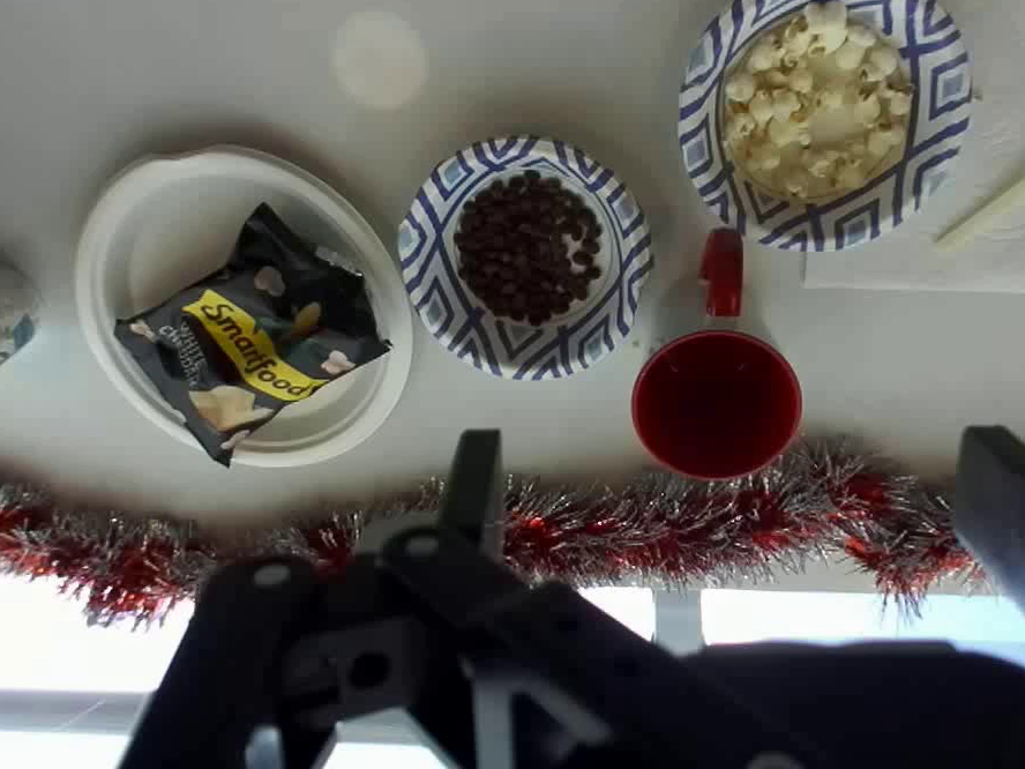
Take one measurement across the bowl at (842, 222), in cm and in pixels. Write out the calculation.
Real size ≈ 15.0 cm
Edge pixels: (679, 104), (970, 104)
Apparent size = 970 - 679 = 291 px
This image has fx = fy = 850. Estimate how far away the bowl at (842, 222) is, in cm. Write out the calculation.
Distance = focal length × real size / apparent size = 850 × 15.0 / 291 = 43.8 cm
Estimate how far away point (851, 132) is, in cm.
47.2
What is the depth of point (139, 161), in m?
0.531
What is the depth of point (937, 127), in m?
0.455
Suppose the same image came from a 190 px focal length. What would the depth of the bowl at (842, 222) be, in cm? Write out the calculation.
Distance = focal length × real size / apparent size = 190 × 15.0 / 291 = 9.8 cm
